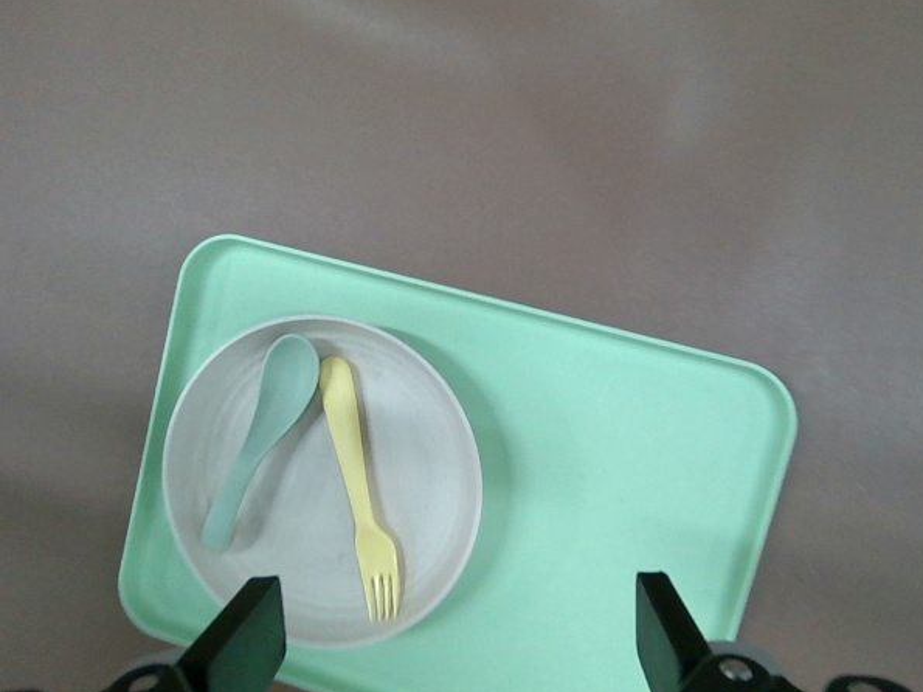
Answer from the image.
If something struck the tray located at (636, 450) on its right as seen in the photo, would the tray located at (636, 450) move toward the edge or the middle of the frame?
The middle.
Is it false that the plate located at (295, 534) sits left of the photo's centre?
No.
